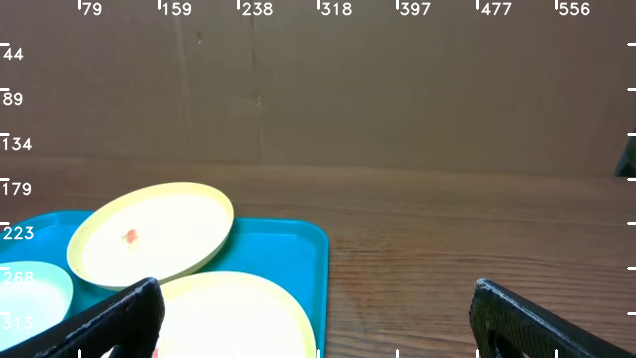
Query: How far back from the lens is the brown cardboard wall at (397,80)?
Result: 56.8 cm.
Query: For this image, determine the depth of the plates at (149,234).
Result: 41.2 cm.
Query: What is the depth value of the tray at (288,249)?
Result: 40.0 cm.
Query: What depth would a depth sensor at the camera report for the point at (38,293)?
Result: 32.7 cm.
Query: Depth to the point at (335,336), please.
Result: 29.1 cm.
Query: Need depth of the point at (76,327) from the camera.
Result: 6.4 cm.
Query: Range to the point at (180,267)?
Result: 36.3 cm.
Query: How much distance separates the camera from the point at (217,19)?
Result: 55.8 cm.
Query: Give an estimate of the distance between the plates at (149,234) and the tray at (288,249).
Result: 18.1 cm.
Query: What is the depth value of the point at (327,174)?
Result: 60.2 cm.
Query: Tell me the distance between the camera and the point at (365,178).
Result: 58.8 cm.
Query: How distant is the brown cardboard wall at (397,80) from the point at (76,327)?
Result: 57.7 cm.
